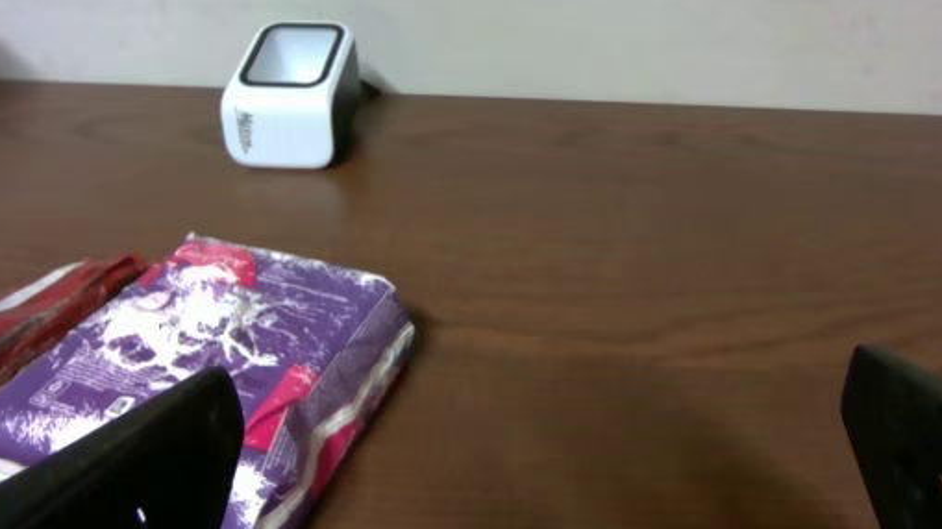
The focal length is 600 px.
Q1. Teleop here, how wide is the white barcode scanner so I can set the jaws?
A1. 10.7 cm

